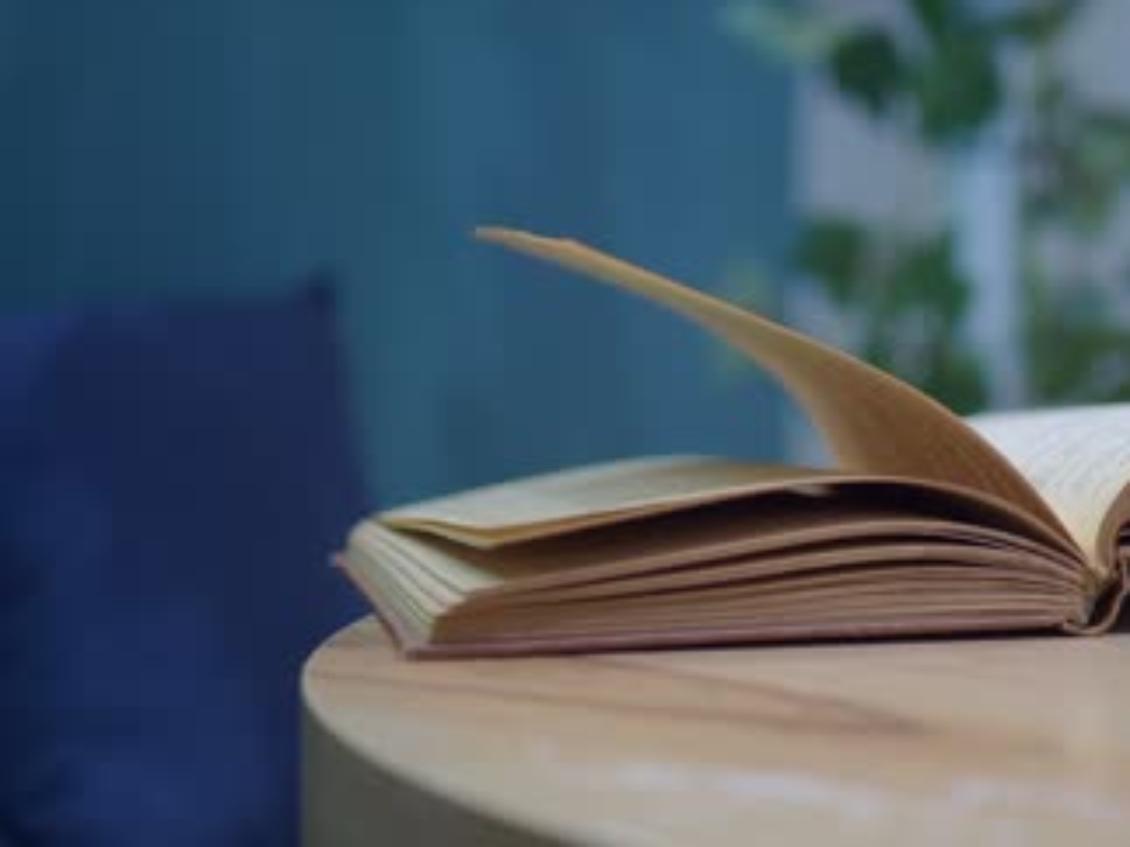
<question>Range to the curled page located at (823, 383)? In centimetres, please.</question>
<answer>62.0 cm</answer>
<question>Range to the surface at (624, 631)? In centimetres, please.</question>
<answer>60.0 cm</answer>
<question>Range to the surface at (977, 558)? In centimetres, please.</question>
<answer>60.9 cm</answer>
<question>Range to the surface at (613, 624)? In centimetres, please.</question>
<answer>60.1 cm</answer>
